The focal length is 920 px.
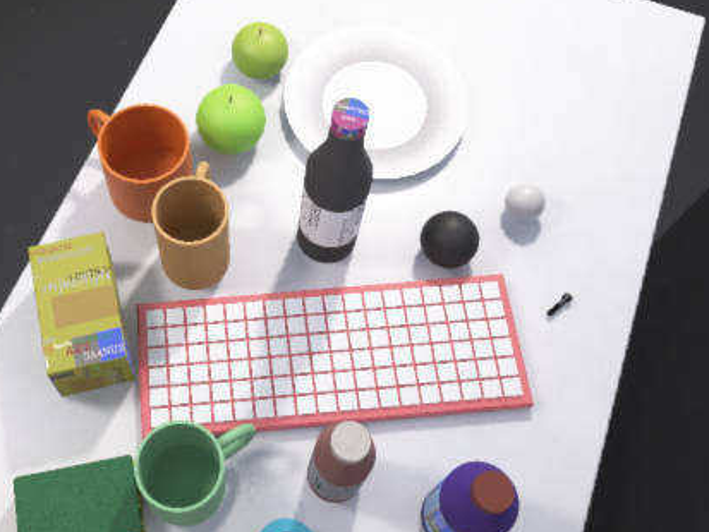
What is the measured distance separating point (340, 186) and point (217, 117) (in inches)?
7.49

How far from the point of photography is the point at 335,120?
0.715m

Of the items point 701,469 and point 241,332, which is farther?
point 701,469

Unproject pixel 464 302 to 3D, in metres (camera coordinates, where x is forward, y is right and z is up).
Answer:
(0.904, 0.103, -0.035)

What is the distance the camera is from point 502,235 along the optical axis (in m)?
0.952

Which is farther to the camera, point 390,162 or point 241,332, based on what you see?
point 390,162

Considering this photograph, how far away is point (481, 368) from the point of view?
34.53 inches

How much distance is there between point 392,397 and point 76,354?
0.943ft

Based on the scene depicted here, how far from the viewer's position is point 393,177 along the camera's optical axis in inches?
37.29

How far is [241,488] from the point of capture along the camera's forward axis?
82.5cm

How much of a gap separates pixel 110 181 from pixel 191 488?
0.294m

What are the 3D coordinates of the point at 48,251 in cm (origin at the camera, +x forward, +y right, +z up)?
(81.1, -27.9, 1.2)

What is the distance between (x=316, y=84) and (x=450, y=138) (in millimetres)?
155

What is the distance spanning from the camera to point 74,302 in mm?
796

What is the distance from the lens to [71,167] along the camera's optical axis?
1.597 meters

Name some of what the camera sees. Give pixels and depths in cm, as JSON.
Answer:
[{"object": "bottle", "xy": [340, 462], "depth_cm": 72.4}, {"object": "ball", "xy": [524, 201], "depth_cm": 92.8}, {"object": "mug", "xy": [193, 222], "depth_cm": 90.0}]

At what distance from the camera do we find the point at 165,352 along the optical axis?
2.787ft
